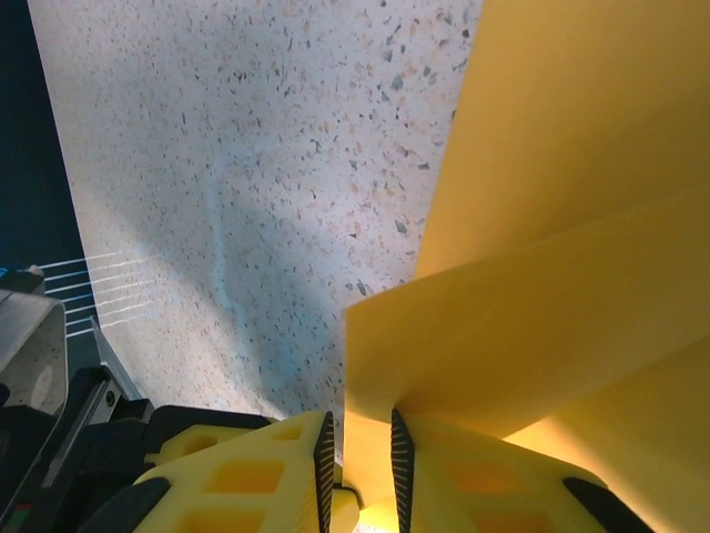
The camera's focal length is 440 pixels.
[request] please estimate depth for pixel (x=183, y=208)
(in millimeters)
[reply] 235 mm
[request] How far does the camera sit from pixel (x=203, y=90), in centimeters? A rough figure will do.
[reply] 18 cm
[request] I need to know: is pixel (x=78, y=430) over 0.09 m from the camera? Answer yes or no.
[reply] Yes
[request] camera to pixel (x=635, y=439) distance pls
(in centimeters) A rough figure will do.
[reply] 8 cm
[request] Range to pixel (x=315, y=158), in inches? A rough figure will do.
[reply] 5 in
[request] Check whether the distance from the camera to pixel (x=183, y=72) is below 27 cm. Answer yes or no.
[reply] Yes
